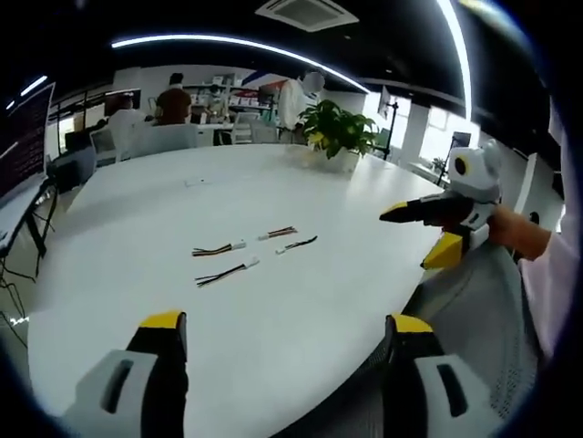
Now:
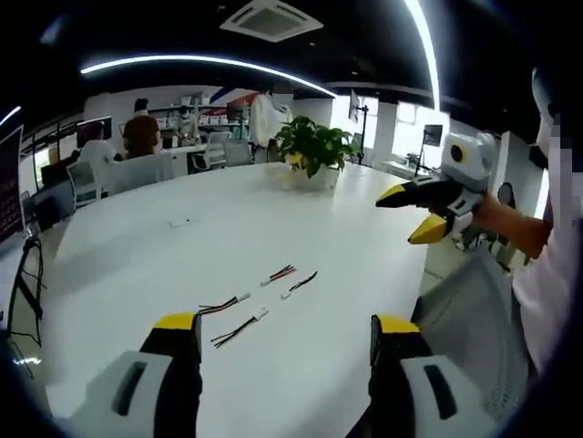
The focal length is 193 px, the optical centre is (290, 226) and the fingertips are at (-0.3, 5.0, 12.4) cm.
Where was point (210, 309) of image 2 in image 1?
[202, 252]
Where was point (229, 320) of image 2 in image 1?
[218, 264]
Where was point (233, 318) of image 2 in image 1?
[223, 263]
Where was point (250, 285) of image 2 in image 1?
[248, 237]
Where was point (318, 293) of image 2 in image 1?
[315, 256]
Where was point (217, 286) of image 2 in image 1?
[214, 234]
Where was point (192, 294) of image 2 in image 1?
[190, 238]
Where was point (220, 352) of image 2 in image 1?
[202, 291]
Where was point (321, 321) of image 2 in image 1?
[311, 281]
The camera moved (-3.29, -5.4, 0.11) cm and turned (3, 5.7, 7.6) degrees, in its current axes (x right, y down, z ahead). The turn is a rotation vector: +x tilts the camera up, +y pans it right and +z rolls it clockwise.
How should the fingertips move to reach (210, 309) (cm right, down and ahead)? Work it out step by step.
Match in image 1: (202, 252)
Lens distortion: too large to triangulate
Depth ≈ 26.7 cm
Right of the camera ≈ -12.7 cm
Down from the camera ≈ 13.2 cm
Offset = (right, down, depth) − fingertips = (-12.7, 13.2, 26.7) − (-0.3, 5.0, 12.4) = (-12.4, 8.2, 14.3) cm
Between the fingers? no
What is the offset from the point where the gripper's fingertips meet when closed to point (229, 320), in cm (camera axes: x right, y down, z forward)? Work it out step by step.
Match in image 1: (218, 264)
Lens distortion: too large to triangulate
Depth ≈ 25.5 cm
Right of the camera ≈ -9.3 cm
Down from the camera ≈ 14.1 cm
Offset = (right, down, depth) − fingertips = (-9.3, 14.1, 25.5) − (-0.3, 5.0, 12.4) = (-9.0, 9.1, 13.1) cm
Between the fingers? no
